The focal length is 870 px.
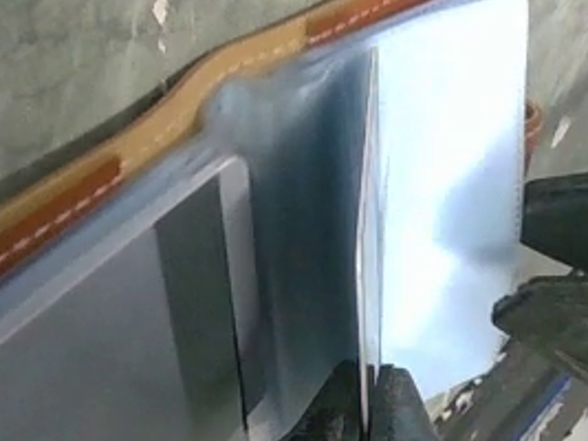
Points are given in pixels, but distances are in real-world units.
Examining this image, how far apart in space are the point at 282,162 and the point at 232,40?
2.1 cm

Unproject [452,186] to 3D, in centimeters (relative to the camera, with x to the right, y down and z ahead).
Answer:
(3.1, -0.7, 16.5)

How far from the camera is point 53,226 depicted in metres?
0.116

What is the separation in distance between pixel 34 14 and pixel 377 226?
7.3 centimetres

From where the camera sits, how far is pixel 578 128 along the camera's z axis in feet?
0.835

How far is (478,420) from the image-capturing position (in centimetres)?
28.7

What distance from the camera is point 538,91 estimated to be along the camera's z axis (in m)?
0.222

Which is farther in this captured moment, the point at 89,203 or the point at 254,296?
the point at 254,296

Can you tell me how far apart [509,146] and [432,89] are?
25 mm

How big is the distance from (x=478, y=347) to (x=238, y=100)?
89mm

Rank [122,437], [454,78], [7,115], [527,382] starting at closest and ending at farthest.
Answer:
[7,115]
[122,437]
[454,78]
[527,382]

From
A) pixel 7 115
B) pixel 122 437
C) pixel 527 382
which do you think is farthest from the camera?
pixel 527 382

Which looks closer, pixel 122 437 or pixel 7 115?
pixel 7 115

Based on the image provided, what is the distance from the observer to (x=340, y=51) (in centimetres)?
14.0

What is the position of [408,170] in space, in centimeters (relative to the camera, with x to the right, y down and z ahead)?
(2.1, -0.9, 15.9)

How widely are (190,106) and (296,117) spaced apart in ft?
0.062

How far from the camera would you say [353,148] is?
14.5 centimetres

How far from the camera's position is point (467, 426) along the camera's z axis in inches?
10.95

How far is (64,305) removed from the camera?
11.6 centimetres

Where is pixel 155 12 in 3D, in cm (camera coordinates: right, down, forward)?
(-1.8, -2.7, 11.8)

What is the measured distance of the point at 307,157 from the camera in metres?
0.144

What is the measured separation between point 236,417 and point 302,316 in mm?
22

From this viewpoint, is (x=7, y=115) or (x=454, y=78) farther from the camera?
(x=454, y=78)
